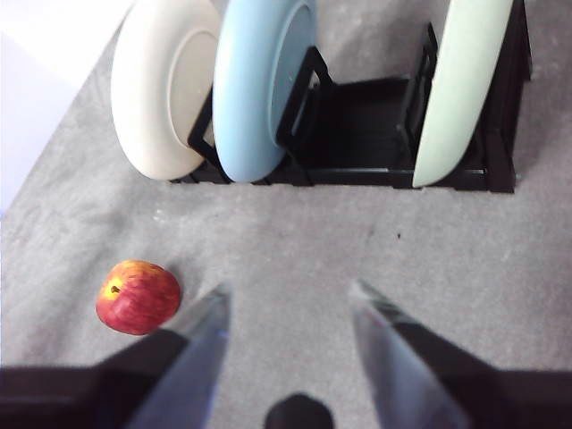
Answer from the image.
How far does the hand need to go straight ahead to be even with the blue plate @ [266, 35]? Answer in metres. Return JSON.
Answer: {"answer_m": 0.184}
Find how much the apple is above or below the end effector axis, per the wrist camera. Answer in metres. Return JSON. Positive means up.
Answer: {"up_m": -0.137}
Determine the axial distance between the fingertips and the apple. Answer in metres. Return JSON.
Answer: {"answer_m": 0.213}
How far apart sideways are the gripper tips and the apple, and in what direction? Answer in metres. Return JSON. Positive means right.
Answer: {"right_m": -0.144}
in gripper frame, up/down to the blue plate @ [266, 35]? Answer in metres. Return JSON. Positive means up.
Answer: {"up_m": 0.086}
